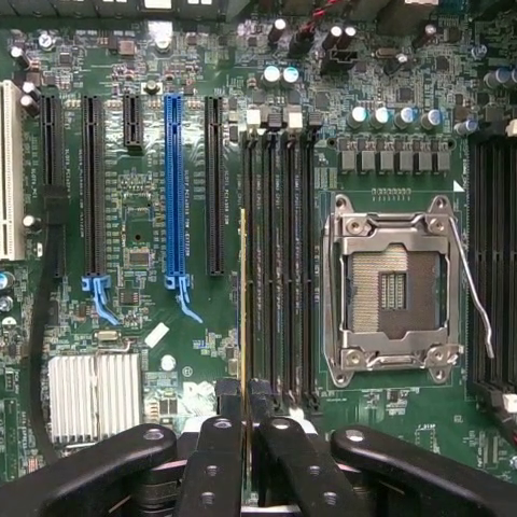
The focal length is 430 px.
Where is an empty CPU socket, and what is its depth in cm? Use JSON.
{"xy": [392, 285], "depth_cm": 22.7}
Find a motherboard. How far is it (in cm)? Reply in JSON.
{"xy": [140, 193], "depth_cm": 21.9}
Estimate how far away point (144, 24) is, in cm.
21.6
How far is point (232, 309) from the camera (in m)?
0.224
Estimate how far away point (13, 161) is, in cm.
20.2
